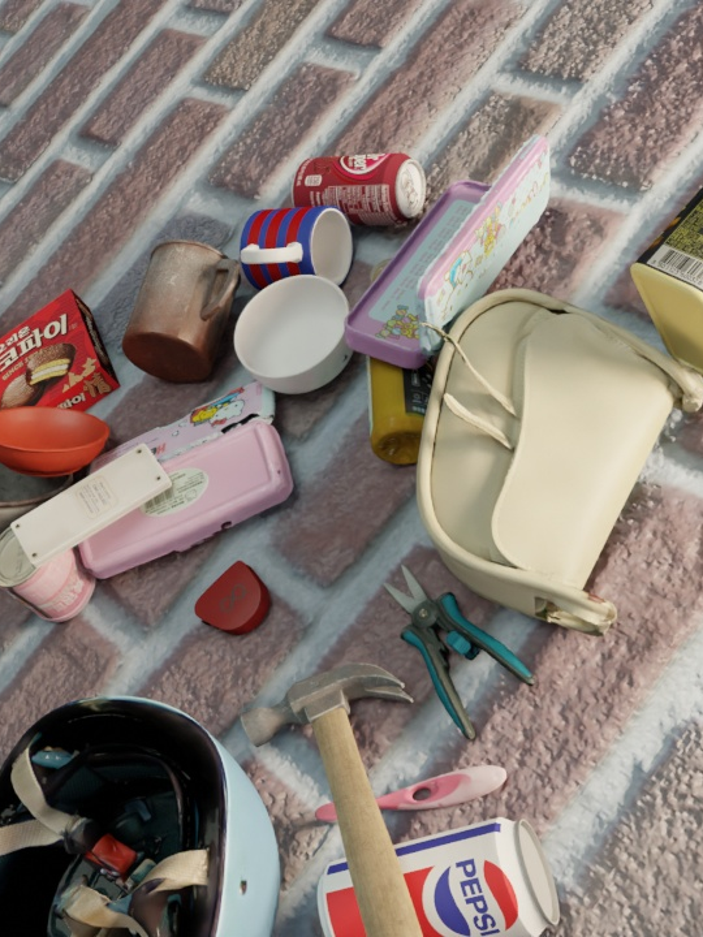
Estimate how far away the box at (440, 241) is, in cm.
94.6
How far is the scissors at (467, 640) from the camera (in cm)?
84.1
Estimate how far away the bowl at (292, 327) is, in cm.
104.0
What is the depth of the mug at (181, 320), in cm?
110.7
